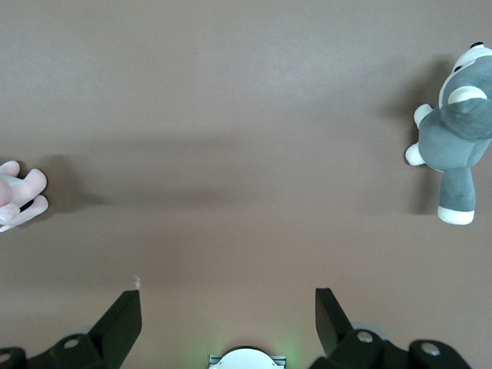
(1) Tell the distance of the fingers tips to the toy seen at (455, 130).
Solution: Approx. 17.7 inches.
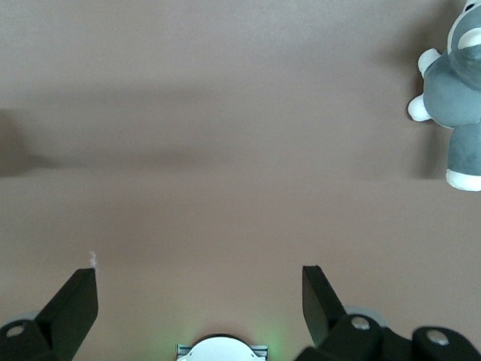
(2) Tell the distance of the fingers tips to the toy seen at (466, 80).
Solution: Approx. 17.7 inches.
